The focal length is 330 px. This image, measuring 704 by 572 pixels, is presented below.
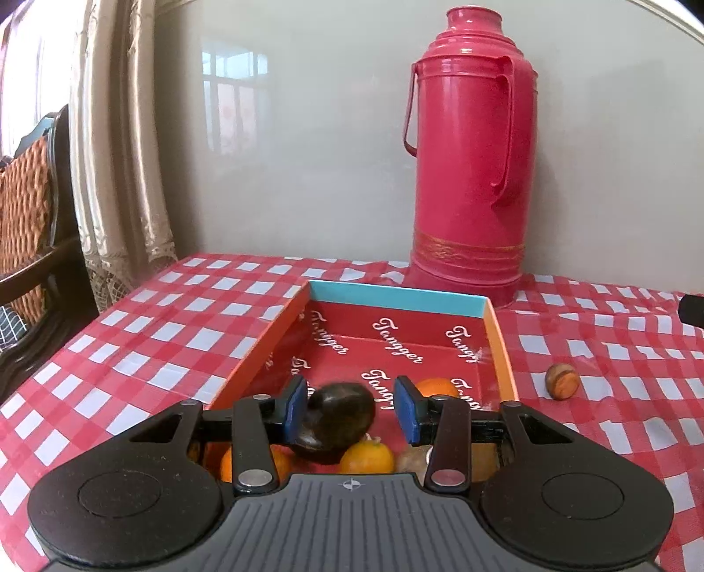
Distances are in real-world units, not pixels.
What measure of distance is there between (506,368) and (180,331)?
0.324m

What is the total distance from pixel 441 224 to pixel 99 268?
1.978 feet

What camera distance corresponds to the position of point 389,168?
46.7 centimetres

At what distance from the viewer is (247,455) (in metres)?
0.068

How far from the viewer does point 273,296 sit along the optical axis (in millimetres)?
403

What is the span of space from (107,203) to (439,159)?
1.795ft

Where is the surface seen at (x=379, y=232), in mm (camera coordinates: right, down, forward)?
(44, -114, 518)

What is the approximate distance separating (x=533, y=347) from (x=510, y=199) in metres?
0.155

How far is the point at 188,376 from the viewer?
268 mm

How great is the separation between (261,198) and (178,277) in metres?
0.196

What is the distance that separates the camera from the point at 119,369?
0.878 feet

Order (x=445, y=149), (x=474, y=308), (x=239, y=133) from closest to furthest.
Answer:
(x=474, y=308) → (x=445, y=149) → (x=239, y=133)

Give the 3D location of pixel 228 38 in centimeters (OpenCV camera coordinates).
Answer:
(-21.8, -46.8, 40.5)

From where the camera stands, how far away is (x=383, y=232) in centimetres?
51.5

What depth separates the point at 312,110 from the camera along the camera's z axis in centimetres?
45.0

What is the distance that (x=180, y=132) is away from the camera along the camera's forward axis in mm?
508

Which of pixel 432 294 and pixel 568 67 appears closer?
pixel 432 294

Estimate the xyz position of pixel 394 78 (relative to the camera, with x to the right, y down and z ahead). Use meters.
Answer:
(0.064, -0.333, 0.400)

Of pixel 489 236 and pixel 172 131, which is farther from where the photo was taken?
pixel 172 131

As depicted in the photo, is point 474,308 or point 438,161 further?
point 438,161

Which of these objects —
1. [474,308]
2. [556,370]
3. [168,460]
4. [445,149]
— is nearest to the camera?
[168,460]

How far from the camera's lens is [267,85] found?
0.441m

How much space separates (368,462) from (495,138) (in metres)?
0.303
